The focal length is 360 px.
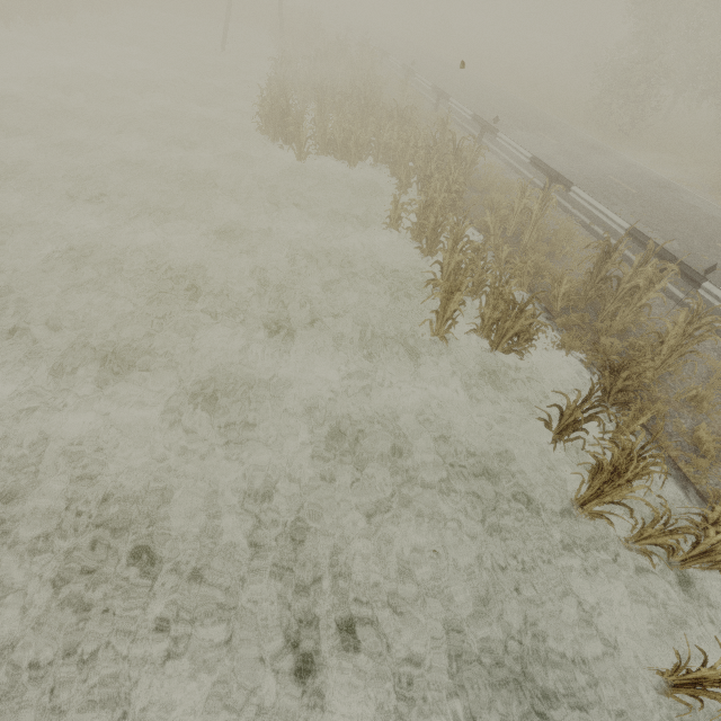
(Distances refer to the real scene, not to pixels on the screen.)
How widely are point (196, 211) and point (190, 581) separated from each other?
371 inches

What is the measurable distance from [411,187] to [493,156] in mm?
5504

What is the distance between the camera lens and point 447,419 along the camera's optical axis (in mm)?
6492

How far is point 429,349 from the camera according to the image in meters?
7.67

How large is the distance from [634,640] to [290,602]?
4.34m

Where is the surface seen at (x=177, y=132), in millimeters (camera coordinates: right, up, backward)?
(-6998, 8721, -13781)

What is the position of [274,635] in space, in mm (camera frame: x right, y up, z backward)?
(-981, -3137, -4105)

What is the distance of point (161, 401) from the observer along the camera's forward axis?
5.99 meters

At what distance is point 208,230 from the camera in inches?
380

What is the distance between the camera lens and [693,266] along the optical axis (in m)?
10.0

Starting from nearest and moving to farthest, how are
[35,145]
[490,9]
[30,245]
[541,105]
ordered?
[30,245], [35,145], [541,105], [490,9]

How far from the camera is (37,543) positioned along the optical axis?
4402mm

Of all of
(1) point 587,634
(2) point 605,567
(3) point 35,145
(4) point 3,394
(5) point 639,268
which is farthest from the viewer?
(3) point 35,145

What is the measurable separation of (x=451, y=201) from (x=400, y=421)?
762 cm

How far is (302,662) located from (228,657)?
811 millimetres

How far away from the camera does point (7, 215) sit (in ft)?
28.9

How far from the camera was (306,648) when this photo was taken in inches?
160

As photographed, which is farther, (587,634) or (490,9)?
(490,9)

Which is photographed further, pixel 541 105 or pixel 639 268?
pixel 541 105

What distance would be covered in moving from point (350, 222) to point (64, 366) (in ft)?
26.2

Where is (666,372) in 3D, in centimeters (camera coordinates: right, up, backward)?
(614, -24, -723)

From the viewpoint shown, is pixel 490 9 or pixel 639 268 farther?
pixel 490 9
